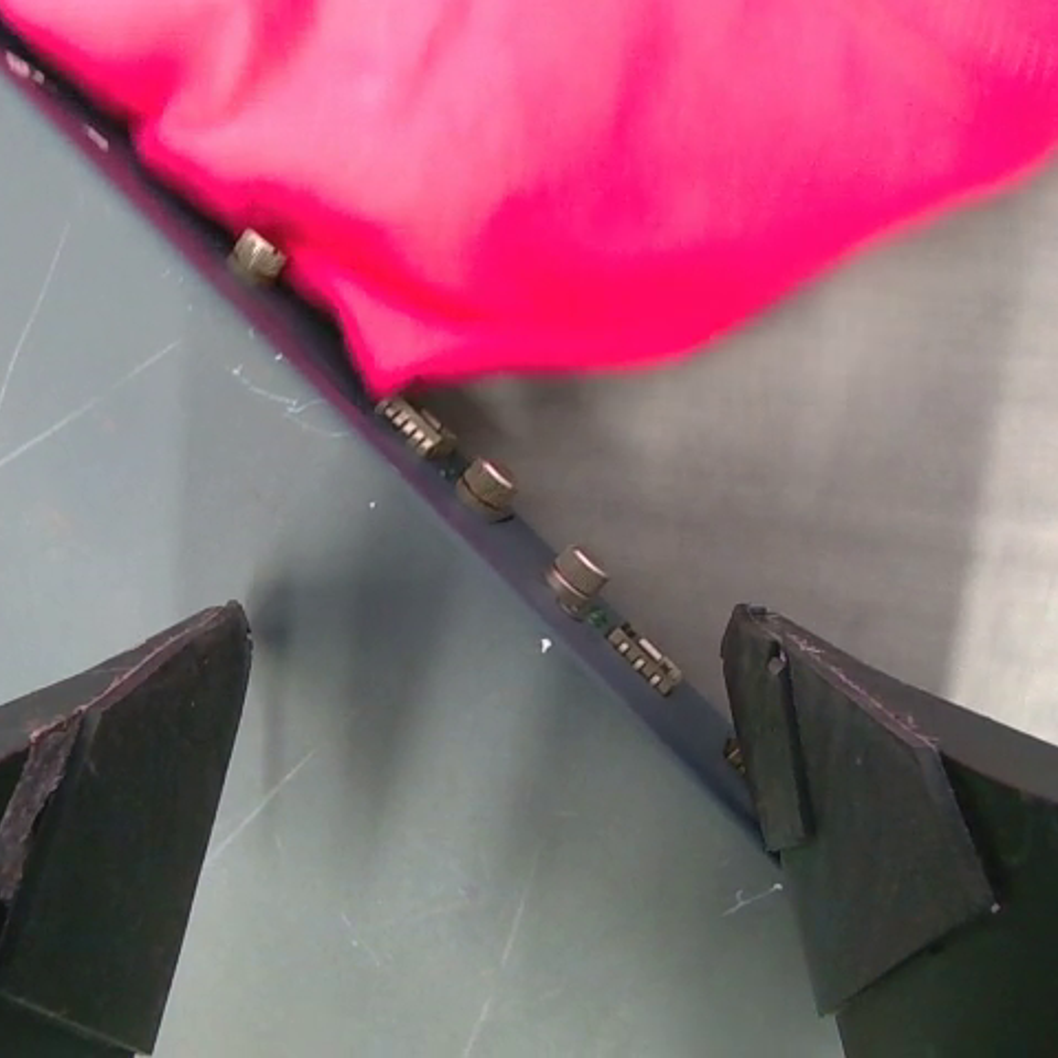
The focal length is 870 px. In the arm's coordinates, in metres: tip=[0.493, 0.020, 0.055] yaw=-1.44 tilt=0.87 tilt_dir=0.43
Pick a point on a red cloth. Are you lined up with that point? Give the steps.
Red cloth: pixel (510, 186)
Where the gripper would land if lowered straight down: (509, 620)
Gap right in the image ≈ -0.001 m
Gap up in the image ≈ 0.080 m
Image right, in the arm's axes = (cos(yaw), sin(yaw)) = (cos(-1.44), sin(-1.44)) = (0.130, -0.991)
Image up, in the arm's axes = (-sin(yaw), cos(yaw)) = (0.991, 0.130)
Move = gap right · image right + gap up · image up = -0.001 · (0.130, -0.991) + 0.080 · (0.991, 0.130) = (0.079, 0.011) m
Target = tip + move = (0.493, 0.020) + (0.079, 0.011) = (0.572, 0.031) m
Length of the move = √(0.079² + 0.011²) = 0.080 m
Lined up (within 0.02 m)? 0.080 ≥ 0.02, so no
